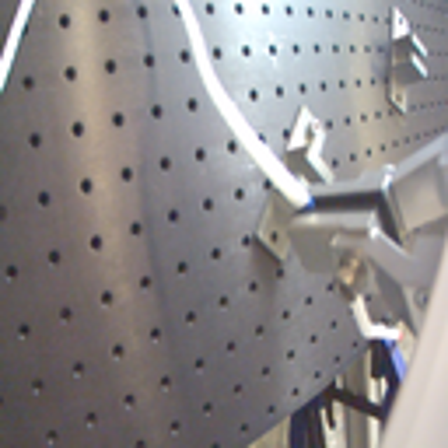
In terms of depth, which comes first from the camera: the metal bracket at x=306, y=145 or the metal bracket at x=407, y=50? metal bracket at x=306, y=145
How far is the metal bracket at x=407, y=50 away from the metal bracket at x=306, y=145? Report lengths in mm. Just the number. 183
